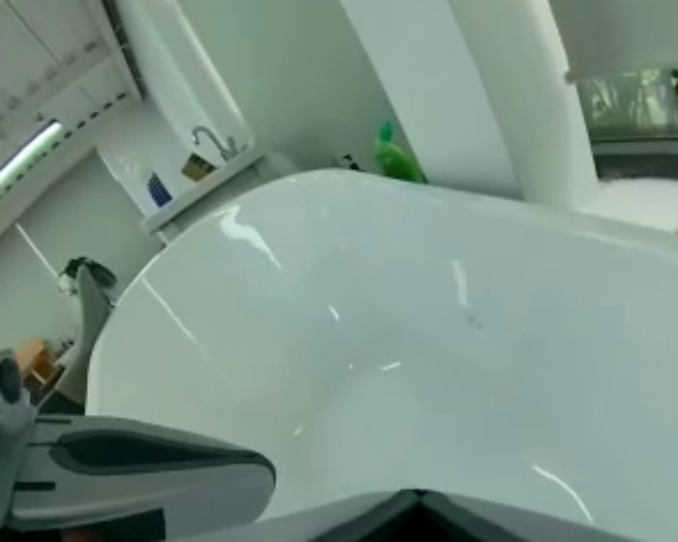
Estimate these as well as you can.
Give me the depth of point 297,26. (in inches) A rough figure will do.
36 inches
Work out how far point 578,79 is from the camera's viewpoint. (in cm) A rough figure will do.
39 centimetres
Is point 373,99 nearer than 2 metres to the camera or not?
yes
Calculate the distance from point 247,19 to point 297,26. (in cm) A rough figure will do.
35 centimetres
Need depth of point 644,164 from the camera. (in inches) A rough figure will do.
17 inches
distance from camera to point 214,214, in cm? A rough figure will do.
96 centimetres
